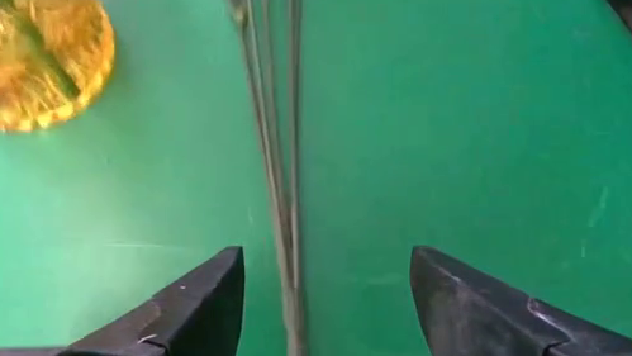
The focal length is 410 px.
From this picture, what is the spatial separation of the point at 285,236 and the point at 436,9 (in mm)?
115

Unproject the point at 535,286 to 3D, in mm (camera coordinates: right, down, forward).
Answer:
(74, 37, 141)

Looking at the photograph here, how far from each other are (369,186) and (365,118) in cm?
2.7

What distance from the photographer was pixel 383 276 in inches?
5.35

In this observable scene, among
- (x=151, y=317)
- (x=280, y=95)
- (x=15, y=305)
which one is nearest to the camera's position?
(x=151, y=317)

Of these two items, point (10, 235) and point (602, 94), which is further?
point (602, 94)

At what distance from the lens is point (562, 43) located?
179 millimetres

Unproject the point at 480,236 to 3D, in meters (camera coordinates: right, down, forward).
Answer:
(0.057, 0.020, 0.145)

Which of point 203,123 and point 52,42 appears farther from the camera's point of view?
point 203,123

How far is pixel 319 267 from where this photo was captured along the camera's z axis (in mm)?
135

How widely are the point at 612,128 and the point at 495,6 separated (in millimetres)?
68

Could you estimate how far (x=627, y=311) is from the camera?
0.466 ft

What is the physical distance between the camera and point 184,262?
0.13m

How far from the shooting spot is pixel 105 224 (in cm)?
13.1

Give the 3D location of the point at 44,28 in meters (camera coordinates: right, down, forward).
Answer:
(-0.079, -0.044, 0.115)

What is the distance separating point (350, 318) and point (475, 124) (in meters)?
0.09

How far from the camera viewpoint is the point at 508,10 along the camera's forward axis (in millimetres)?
181

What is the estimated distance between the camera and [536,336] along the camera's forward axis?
62mm

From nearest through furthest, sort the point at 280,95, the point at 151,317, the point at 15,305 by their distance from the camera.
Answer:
the point at 151,317 → the point at 15,305 → the point at 280,95

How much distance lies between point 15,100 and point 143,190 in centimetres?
4.8

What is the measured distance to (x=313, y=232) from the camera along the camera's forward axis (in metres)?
0.14
